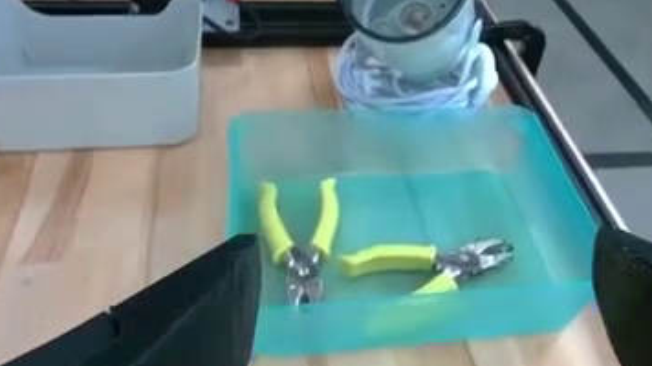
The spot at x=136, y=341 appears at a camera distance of 7 centimeters.
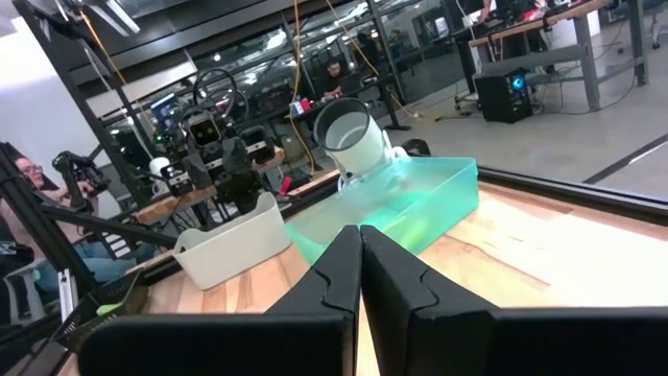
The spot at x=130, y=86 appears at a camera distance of 412 centimeters.
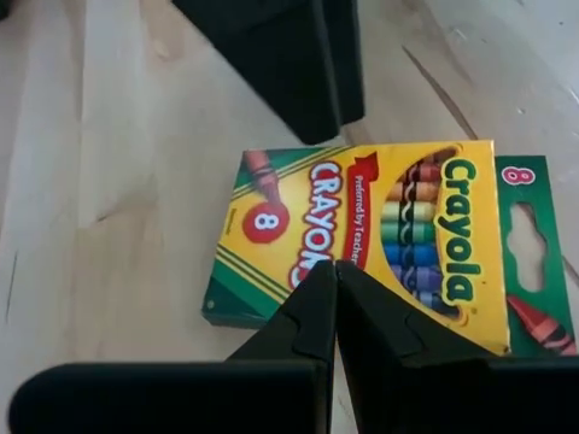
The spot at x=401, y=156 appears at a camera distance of 14 centimeters.
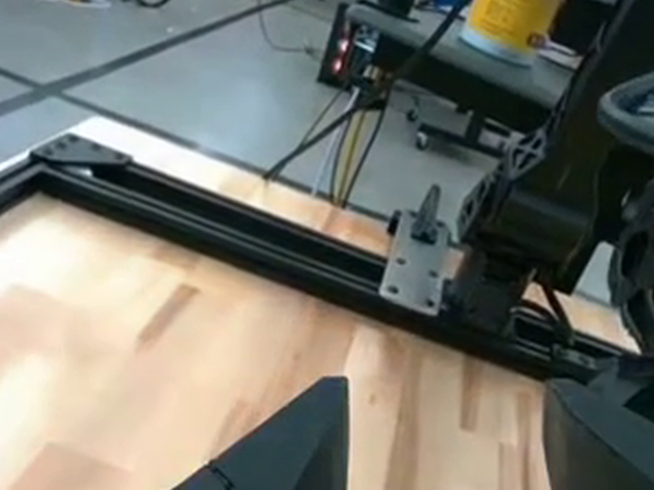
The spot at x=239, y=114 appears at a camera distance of 340 centimeters.
